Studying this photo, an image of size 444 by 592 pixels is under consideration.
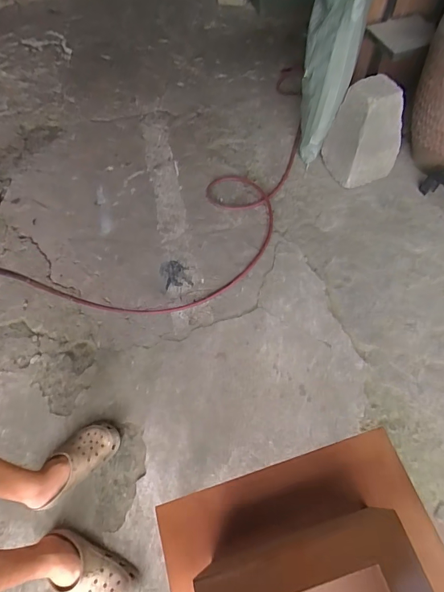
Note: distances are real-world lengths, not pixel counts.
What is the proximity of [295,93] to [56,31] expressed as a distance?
1.485 m

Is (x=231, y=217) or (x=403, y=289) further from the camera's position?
(x=231, y=217)

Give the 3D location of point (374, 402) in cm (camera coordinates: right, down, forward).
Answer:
(41.8, 29.3, 101.6)

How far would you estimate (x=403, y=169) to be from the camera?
1394mm

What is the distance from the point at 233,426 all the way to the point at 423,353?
56.7 centimetres

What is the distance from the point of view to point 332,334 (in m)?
1.085

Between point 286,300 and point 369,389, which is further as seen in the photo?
point 286,300

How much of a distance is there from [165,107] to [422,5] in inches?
41.73

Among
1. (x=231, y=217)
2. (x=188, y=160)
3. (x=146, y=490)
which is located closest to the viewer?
(x=146, y=490)

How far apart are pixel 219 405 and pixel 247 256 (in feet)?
1.592

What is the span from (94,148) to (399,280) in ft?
4.618

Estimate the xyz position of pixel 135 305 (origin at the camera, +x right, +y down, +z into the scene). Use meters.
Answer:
(-0.275, 0.031, 1.167)

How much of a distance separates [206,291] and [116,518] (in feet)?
2.164

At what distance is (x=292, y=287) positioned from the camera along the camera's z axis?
1.142 meters

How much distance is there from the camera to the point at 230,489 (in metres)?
0.503

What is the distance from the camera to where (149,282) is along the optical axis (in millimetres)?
1218

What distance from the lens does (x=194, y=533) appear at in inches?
19.15

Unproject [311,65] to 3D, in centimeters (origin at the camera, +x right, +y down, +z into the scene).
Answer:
(29.6, -76.8, 122.8)

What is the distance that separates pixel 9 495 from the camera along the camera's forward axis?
2.609 feet

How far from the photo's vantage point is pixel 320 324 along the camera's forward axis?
1.099m

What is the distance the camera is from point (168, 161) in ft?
4.940

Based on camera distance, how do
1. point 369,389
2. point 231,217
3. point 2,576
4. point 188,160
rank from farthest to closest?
point 188,160
point 231,217
point 369,389
point 2,576
